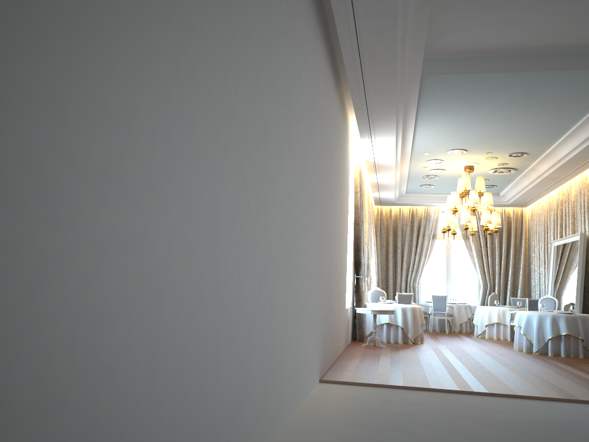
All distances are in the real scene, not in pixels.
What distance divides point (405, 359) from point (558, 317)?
3861 mm

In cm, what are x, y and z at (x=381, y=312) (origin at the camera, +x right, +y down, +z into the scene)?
(175, 183, 1025)

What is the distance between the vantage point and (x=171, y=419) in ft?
6.94

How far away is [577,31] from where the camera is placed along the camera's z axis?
656 cm

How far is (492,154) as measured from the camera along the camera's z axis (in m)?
11.6

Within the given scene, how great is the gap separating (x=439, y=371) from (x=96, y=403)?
22.2ft

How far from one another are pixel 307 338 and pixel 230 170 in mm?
3112

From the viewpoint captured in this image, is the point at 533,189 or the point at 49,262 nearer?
the point at 49,262

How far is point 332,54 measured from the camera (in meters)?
7.19

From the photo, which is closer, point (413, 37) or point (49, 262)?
point (49, 262)

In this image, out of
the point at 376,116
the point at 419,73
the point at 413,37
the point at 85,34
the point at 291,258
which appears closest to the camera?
the point at 85,34

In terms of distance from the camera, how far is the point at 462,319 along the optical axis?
15313 millimetres

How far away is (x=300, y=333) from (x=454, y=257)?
65.7 ft

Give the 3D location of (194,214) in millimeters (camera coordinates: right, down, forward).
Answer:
(-454, -27, 2321)

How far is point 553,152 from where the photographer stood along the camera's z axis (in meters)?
11.0

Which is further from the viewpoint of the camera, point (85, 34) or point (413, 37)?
point (413, 37)

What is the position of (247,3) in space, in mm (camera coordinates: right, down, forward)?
(-285, -1306, 3067)

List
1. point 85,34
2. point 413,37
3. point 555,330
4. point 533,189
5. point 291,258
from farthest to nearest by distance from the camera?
point 533,189, point 555,330, point 413,37, point 291,258, point 85,34

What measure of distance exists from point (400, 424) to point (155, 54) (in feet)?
12.9

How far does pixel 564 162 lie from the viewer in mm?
11040

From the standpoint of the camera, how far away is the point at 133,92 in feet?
5.77

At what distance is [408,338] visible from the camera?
1131cm

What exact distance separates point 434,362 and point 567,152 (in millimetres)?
5428
